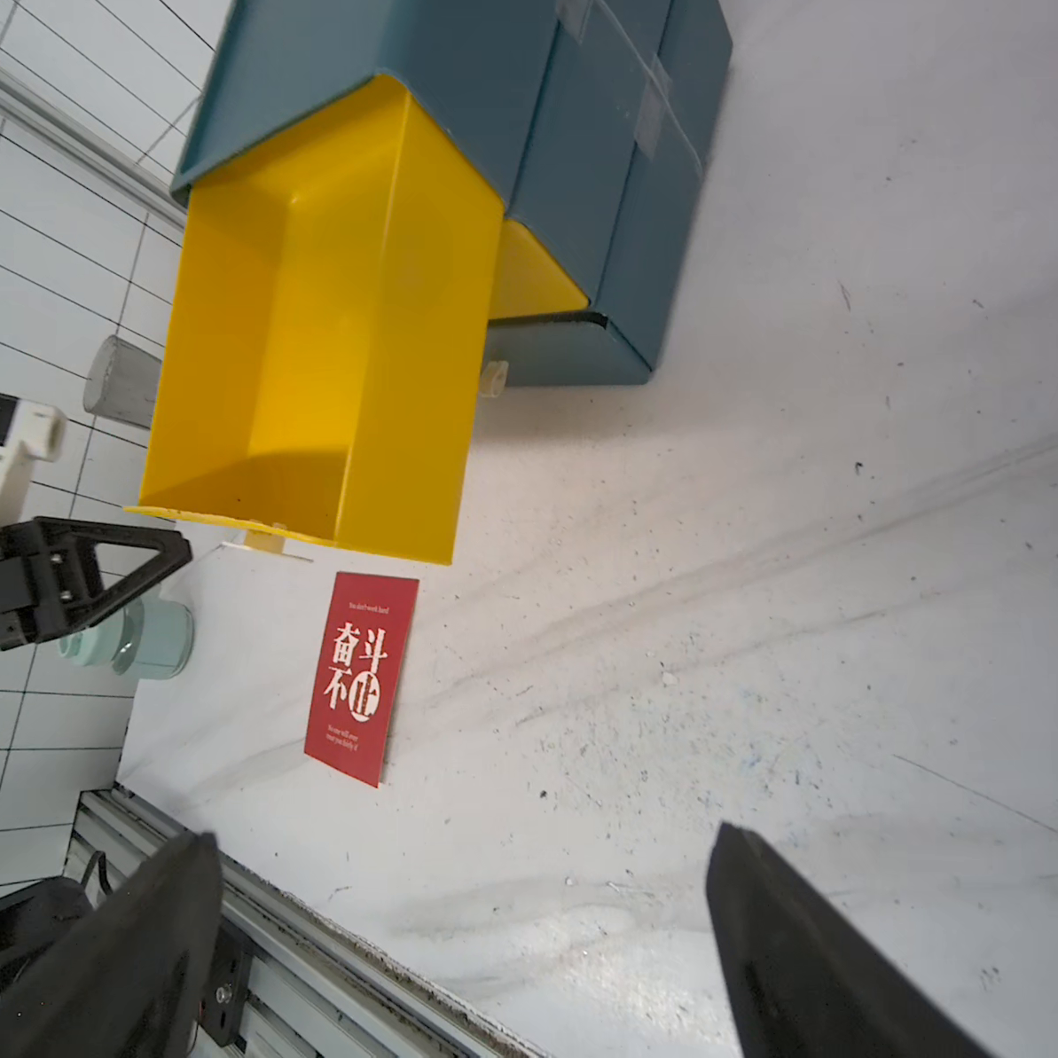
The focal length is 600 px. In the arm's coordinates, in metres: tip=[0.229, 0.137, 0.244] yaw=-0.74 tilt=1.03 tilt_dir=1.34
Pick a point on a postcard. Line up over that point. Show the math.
Postcard: at (363, 675)
Where the gripper would land: (790, 818)
Offset right in the image ~ -0.282 m
Offset up in the image ~ 0.084 m
Image right, in the arm's axes = (cos(yaw), sin(yaw)) = (cos(-0.74), sin(-0.74)) = (0.738, -0.674)
Image up, in the arm's axes = (-sin(yaw), cos(yaw)) = (0.674, 0.738)
Move = offset right * image right + offset up * image up = -0.282 * (0.738, -0.674) + 0.084 * (0.674, 0.738) = (-0.151, 0.252) m
Goal = tip + move = (0.229, 0.137) + (-0.151, 0.252) = (0.078, 0.389) m
Distance to move = sqrt((-0.151)**2 + 0.252**2) = 0.294 m
Lined up before the move (within 0.02 m)? 0.294 >= 0.02, so no
